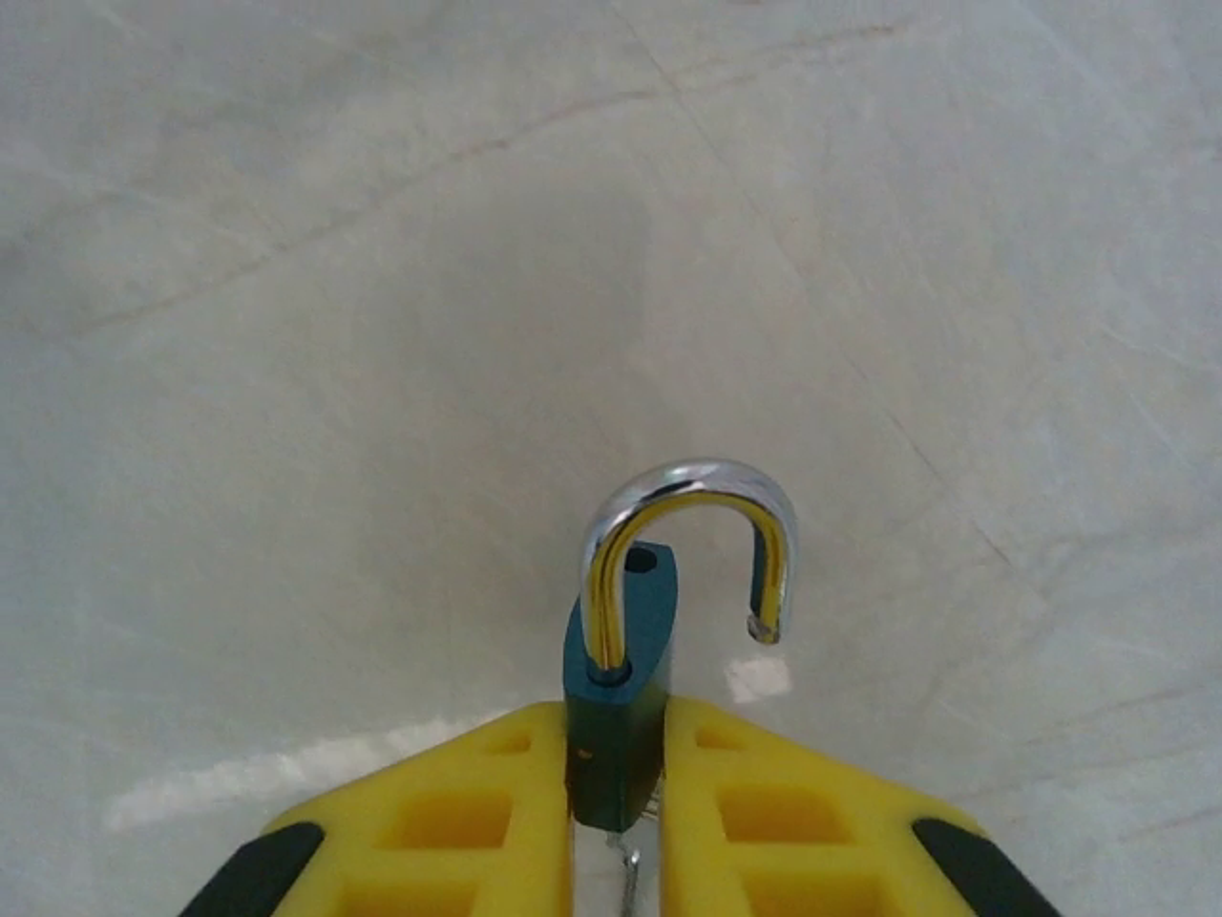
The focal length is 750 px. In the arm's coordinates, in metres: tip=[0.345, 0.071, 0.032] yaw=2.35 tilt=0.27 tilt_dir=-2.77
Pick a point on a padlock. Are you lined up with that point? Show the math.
Padlock: pixel (623, 673)
Where the gripper would land: (614, 744)
Offset right in the picture ≈ -0.001 m
Offset up in the picture ≈ 0.015 m
Picture right, in the arm's axes = (cos(yaw), sin(yaw)) = (cos(2.35), sin(2.35)) = (-0.703, 0.711)
Picture up, in the arm's axes = (-sin(yaw), cos(yaw)) = (-0.711, -0.703)
Move = offset right × picture right + offset up × picture up = -0.001 × (-0.703, 0.711) + 0.015 × (-0.711, -0.703) = (-0.010, -0.011) m
Target = tip + move = (0.345, 0.071) + (-0.010, -0.011) = (0.335, 0.060) m
Length of the move = √((-0.010)² + (-0.011)²) = 0.015 m
Lined up (within 0.02 m)? 0.015 < 0.02, so yes
